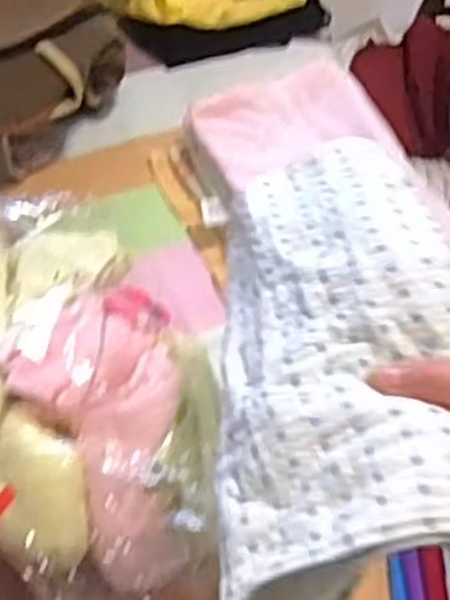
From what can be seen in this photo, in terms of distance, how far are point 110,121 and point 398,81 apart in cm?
88.8

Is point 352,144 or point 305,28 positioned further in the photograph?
point 305,28

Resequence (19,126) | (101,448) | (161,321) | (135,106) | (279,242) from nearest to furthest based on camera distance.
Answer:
1. (279,242)
2. (101,448)
3. (161,321)
4. (19,126)
5. (135,106)

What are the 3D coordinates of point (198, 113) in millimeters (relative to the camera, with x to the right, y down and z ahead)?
(-30, -211, 1005)

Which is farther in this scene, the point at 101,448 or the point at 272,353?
the point at 101,448

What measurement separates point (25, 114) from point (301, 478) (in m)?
0.682

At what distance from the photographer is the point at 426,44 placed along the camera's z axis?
1897mm

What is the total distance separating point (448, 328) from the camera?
459 millimetres

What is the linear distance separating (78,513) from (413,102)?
4.358 ft

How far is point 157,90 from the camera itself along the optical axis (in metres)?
1.128

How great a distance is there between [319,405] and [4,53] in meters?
0.684

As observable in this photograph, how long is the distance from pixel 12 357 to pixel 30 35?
1.456 ft

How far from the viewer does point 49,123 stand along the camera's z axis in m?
0.996

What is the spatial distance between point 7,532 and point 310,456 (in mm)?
350

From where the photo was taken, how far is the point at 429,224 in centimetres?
50.5

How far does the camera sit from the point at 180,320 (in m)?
0.845

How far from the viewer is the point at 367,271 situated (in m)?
0.485

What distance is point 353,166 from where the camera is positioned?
0.585m

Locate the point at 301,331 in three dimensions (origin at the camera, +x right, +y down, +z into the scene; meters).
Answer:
(0.041, 0.017, 0.493)

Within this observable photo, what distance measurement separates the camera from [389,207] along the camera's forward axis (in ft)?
1.703

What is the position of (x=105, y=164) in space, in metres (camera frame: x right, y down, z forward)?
(-0.142, -0.161, 1.047)

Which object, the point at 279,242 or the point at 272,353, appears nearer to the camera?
the point at 272,353

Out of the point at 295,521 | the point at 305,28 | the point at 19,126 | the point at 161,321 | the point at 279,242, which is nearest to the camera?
the point at 295,521
